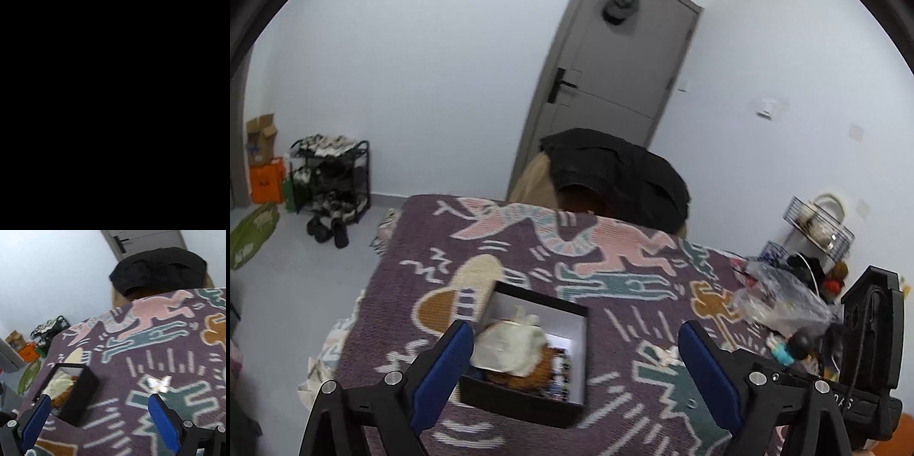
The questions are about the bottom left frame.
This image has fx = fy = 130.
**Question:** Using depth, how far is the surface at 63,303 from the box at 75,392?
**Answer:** 1.73 meters

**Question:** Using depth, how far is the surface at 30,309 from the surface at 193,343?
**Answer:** 2.12 meters

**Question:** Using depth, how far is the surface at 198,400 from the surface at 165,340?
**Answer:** 0.16 meters

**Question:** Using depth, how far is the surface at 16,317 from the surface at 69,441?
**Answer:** 2.31 meters

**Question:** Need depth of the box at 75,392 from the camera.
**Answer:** 0.22 meters

